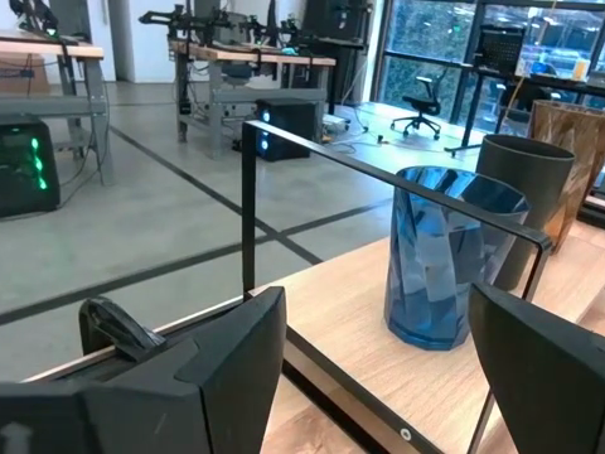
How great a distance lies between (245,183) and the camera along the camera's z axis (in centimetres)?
30.3

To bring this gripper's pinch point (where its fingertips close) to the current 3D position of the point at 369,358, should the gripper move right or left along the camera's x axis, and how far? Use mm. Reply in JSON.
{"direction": "right", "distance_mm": 25}

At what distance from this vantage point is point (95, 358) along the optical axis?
30.2 centimetres

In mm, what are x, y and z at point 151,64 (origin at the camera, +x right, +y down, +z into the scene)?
(-1785, -1935, 5042)

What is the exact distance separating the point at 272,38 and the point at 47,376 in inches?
142.05

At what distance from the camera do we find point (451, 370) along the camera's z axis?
0.850ft

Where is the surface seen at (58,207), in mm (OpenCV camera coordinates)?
(-1419, -114, 2507)

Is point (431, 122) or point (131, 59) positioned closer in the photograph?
point (431, 122)

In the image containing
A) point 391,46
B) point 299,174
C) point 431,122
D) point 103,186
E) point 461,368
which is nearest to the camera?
point 461,368

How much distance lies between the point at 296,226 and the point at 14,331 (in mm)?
1426

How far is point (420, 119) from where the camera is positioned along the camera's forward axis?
456.1cm

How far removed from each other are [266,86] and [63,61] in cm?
160.3

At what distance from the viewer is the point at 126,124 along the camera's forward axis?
4176mm

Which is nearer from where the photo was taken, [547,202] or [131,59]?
[547,202]

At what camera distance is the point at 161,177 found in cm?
303.8

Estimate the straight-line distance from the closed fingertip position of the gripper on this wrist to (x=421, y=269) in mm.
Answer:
161

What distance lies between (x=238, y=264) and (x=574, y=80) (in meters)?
3.037

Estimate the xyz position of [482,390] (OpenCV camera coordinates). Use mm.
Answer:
(113, 102, 245)

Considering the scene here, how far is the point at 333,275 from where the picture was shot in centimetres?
36.3

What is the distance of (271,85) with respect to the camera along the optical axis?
3.628 m

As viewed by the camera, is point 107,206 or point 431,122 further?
point 431,122

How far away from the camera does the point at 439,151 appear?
369.5 cm

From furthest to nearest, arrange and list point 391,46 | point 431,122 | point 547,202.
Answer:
point 391,46
point 431,122
point 547,202

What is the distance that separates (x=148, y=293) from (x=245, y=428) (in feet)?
6.113

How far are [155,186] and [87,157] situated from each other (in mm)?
653

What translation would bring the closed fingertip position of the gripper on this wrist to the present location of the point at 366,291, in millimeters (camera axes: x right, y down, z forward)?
(35, 35, 234)

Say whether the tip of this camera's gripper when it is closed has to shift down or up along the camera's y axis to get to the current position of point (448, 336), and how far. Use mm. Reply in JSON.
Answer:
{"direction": "down", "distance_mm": 56}
